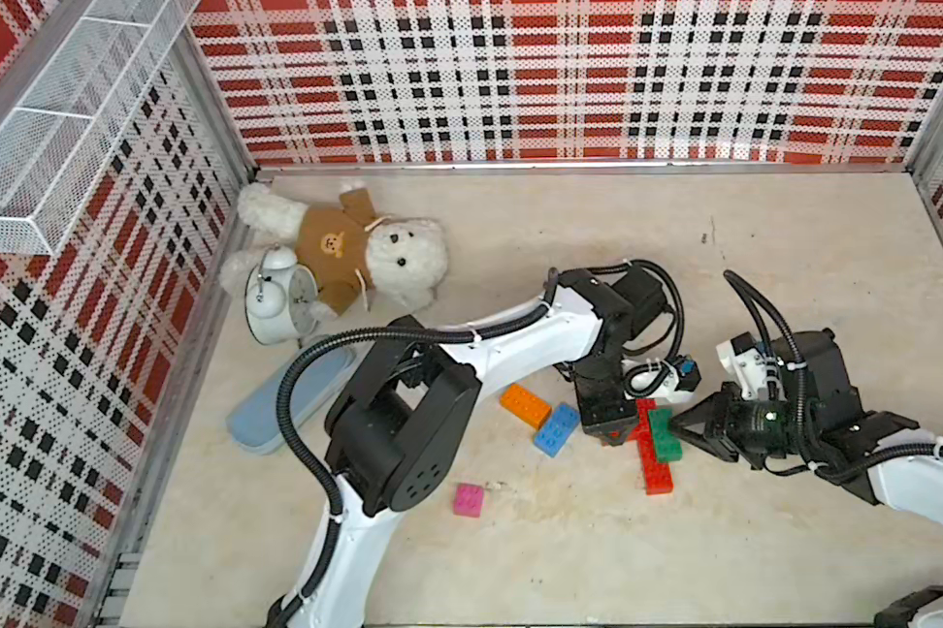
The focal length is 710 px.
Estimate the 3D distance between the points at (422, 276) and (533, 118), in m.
0.364
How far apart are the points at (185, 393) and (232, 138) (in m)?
0.439
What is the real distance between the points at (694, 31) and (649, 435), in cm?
60.3
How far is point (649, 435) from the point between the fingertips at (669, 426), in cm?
4.7
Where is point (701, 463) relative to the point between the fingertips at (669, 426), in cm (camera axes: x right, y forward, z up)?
4.8, 4.6, -5.9
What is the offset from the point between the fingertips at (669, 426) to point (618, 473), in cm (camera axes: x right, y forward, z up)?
-5.8, 3.7, -6.8
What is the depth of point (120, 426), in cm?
92.5
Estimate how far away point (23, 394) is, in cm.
75.8
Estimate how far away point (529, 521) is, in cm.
85.8
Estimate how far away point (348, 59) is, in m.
1.112
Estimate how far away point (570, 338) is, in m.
0.654
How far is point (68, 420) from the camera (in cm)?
83.0
